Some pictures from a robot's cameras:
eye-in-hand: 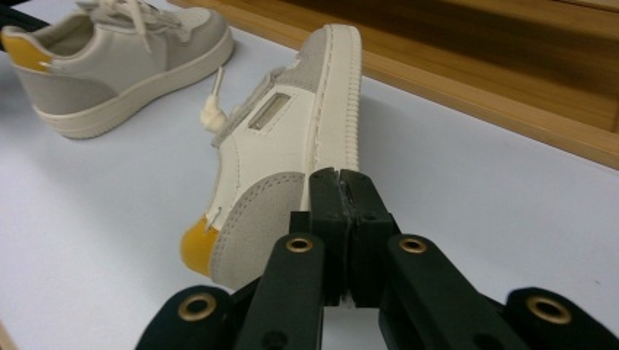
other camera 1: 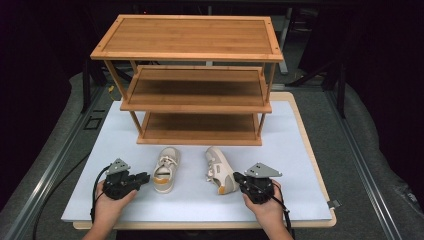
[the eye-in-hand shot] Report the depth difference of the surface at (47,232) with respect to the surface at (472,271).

3 centimeters

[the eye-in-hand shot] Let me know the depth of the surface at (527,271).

16 centimeters

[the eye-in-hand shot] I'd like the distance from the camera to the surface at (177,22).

24 centimeters

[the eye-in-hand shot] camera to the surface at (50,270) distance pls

17 centimeters

